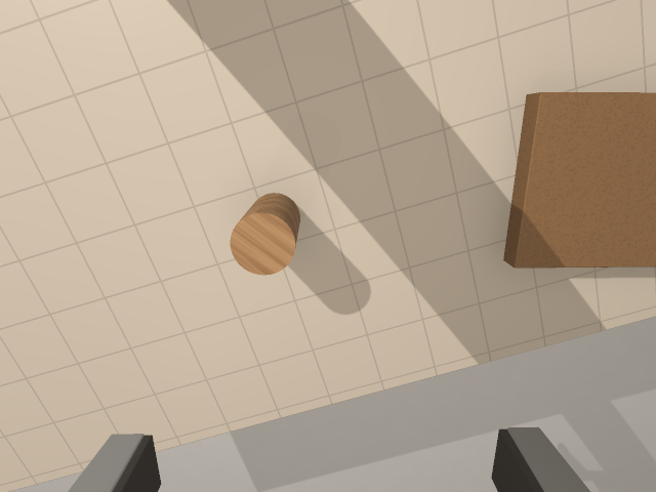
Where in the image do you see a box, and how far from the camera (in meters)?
(584, 181), 0.298 meters

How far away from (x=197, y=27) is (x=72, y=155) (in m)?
0.138

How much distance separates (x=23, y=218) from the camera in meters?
0.316

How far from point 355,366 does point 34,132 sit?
0.326m

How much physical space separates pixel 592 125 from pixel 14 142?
1.425ft

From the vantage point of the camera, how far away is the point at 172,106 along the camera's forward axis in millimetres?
294

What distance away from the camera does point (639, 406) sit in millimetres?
1541

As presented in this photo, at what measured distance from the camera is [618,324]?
1.178 feet

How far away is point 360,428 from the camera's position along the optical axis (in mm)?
1537

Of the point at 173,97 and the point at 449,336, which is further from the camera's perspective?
the point at 449,336

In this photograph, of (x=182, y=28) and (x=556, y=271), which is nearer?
(x=182, y=28)

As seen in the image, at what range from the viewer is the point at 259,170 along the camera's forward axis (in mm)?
310

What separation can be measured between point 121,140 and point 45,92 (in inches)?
2.40

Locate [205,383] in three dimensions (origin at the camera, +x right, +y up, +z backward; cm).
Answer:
(-11.5, -12.9, -36.6)

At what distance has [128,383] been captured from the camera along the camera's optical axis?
363 millimetres

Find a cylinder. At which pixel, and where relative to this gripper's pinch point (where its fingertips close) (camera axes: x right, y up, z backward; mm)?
(267, 235), offset (-38, 57, -153)

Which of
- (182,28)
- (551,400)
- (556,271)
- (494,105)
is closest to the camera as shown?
(182,28)

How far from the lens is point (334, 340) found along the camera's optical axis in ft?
1.168

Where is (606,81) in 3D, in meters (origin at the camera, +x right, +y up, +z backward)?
(0.212, 0.125, -0.297)
